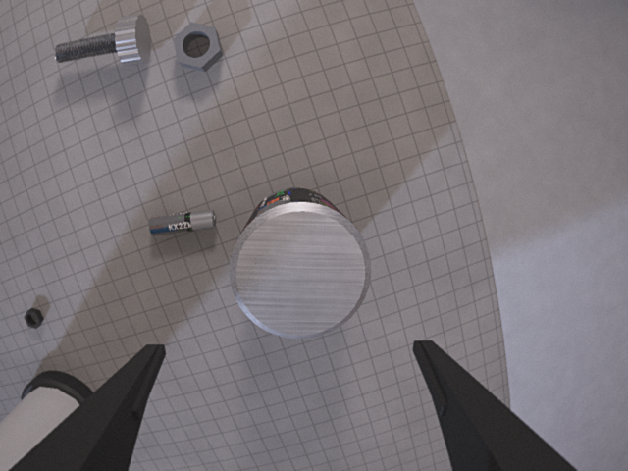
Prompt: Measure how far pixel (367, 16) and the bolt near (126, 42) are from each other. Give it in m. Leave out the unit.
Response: 0.181

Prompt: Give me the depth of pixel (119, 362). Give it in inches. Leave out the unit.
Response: 12.9

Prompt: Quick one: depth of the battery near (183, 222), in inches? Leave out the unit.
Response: 11.7

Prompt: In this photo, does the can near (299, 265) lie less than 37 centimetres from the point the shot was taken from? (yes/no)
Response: Yes

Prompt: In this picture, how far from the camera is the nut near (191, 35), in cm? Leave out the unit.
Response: 27.5

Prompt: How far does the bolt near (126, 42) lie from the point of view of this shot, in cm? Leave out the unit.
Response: 24.8

